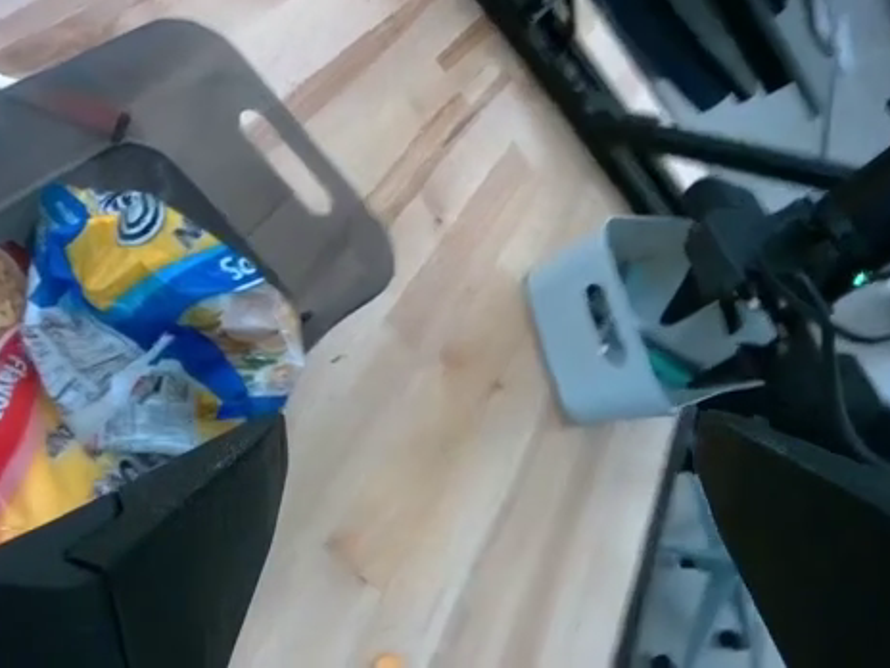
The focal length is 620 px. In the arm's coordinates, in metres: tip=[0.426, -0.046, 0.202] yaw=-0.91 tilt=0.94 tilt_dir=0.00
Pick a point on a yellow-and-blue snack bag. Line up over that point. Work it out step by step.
Yellow-and-blue snack bag: pixel (160, 329)
Going straight down, the gripper lands at: (145, 503)
Gap right in the picture ≈ -0.029 m (as if seen from straight overhead; perspective puts the point's pixel right of the landing spot)
Gap up in the picture ≈ 0.046 m
Picture right, in the arm's axes = (cos(yaw), sin(yaw)) = (cos(-0.91), sin(-0.91)) = (0.614, -0.790)
Picture up, in the arm's axes = (-sin(yaw), cos(yaw)) = (0.790, 0.614)
Move = gap right × picture right + gap up × picture up = -0.029 × (0.614, -0.790) + 0.046 × (0.790, 0.614) = (0.019, 0.051) m
New position = tip + move = (0.426, -0.046) + (0.019, 0.051) = (0.445, 0.005) m
Distance to move = √(0.019² + 0.051²) = 0.054 m
Lined up before the move (within 0.02 m)? 0.054 ≥ 0.02, so no
